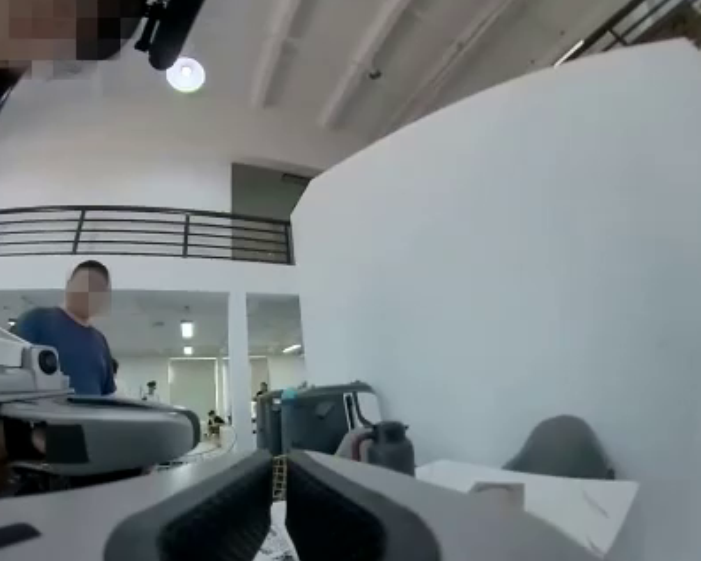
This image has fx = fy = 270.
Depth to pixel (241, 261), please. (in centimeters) 327.9
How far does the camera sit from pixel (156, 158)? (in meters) 3.273
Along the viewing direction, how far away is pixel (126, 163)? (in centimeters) 301.0
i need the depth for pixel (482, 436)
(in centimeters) 126.1
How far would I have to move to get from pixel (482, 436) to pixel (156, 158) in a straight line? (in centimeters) 491.6
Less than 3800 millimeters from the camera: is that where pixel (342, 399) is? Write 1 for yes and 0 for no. 1
